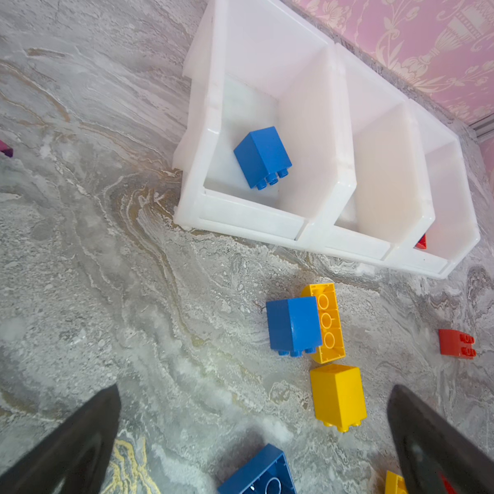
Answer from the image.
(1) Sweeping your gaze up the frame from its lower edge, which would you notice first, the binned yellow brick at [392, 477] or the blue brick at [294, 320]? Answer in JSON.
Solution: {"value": "the binned yellow brick"}
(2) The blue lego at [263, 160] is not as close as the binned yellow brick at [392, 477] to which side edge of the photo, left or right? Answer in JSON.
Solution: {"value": "right"}
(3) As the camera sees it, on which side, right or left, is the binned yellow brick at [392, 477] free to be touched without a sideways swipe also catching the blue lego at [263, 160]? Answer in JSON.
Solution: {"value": "right"}
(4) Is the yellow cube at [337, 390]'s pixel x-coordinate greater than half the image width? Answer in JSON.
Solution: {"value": "yes"}
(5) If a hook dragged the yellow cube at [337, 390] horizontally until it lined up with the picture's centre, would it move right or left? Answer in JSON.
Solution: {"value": "left"}
